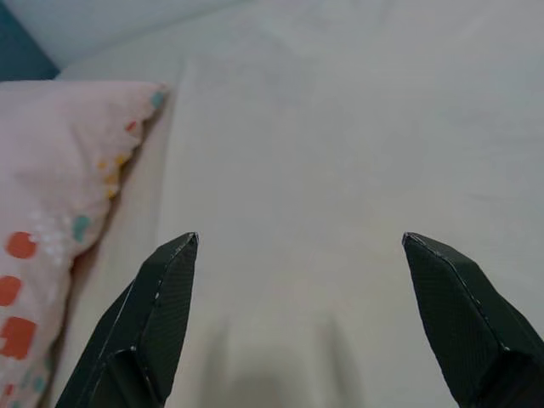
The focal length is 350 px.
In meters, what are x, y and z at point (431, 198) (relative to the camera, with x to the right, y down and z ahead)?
(0.138, -0.002, 0.300)

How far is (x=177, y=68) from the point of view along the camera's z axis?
65.2 centimetres

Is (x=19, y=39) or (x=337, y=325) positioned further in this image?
(x=19, y=39)

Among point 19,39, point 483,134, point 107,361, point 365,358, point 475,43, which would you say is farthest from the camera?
point 19,39

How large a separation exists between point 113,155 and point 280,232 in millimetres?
231

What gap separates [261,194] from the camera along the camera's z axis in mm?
363

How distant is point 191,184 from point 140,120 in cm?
14.0

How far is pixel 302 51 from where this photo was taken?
1.760 ft

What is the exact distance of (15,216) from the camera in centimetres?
29.5

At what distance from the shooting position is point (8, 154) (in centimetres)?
32.1

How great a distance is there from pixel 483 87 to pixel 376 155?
147 mm

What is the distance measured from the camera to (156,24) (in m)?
0.823

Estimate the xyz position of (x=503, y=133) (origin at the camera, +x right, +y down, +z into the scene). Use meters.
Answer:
(0.217, -0.063, 0.323)

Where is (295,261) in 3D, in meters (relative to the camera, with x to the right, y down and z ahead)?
(0.019, 0.053, 0.300)

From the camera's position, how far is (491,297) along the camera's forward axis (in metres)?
0.075

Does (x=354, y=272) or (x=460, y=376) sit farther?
(x=354, y=272)

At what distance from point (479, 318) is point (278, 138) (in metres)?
0.360

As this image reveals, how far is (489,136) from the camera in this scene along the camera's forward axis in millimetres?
326

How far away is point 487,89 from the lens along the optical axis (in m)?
0.367

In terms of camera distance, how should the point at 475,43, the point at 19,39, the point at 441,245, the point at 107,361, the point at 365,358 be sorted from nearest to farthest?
1. the point at 107,361
2. the point at 441,245
3. the point at 365,358
4. the point at 475,43
5. the point at 19,39

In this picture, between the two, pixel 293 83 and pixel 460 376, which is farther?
pixel 293 83

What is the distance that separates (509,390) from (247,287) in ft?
0.797

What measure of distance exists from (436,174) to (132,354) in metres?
0.311
